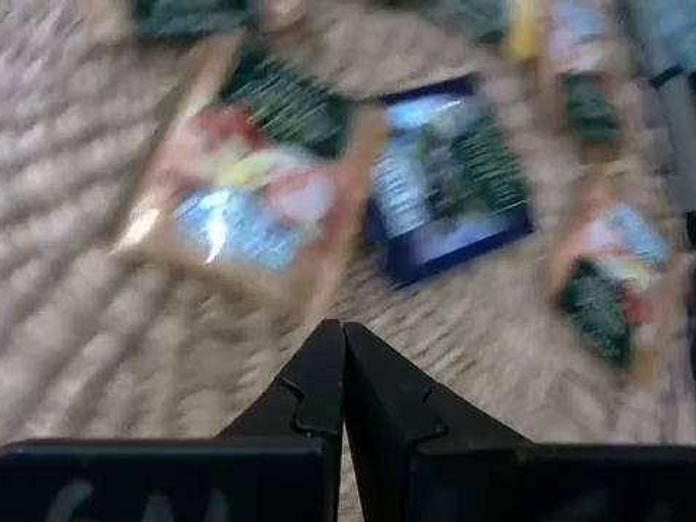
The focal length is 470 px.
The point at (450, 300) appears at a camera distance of 16 cm.
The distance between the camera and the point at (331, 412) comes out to 6 cm.
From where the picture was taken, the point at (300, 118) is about 15 cm away.
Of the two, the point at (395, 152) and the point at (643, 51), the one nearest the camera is the point at (395, 152).
